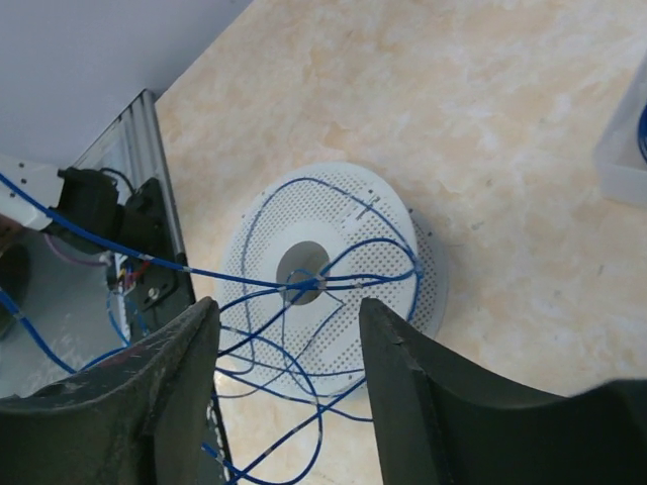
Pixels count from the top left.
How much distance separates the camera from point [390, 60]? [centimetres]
Around 47 centimetres.
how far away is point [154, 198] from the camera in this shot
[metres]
Around 0.62 metres.
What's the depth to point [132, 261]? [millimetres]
Around 584 millimetres.
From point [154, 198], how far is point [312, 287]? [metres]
Around 0.37 metres.
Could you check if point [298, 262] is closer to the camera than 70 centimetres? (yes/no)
Yes.
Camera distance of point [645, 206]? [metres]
Around 0.30 metres.
